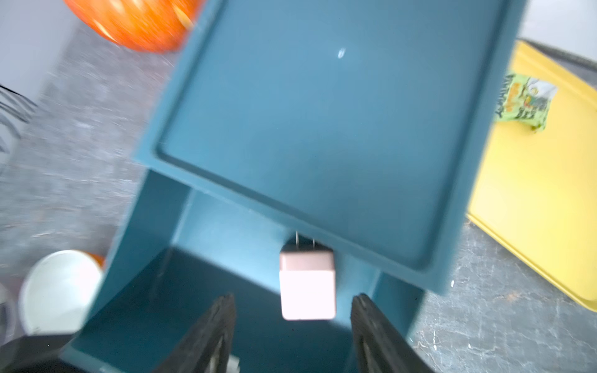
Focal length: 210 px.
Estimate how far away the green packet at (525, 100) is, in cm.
34.2
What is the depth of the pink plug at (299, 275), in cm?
15.0
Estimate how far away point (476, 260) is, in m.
0.31
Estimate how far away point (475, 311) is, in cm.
30.6
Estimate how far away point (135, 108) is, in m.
0.36
